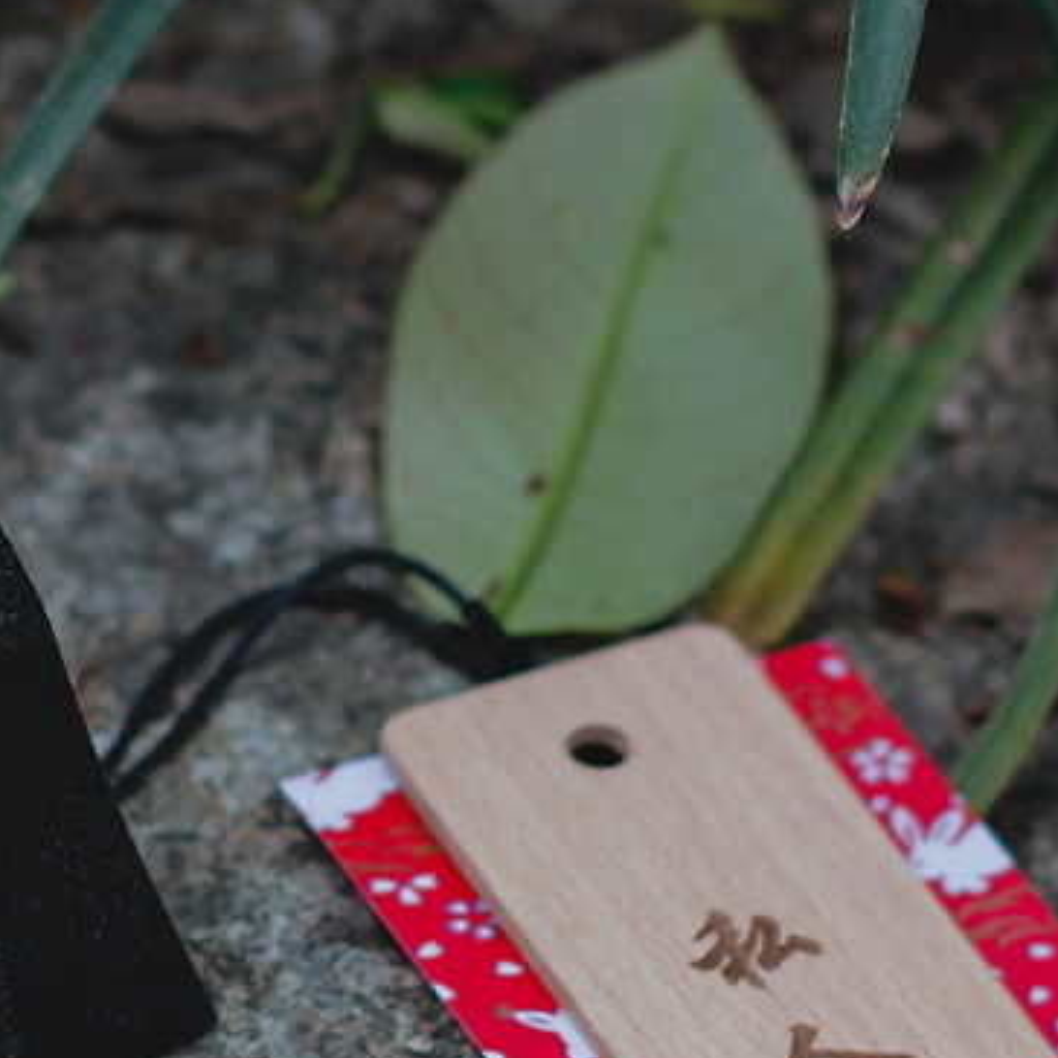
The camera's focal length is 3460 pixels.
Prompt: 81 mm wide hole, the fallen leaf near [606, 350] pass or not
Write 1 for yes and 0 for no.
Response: 1

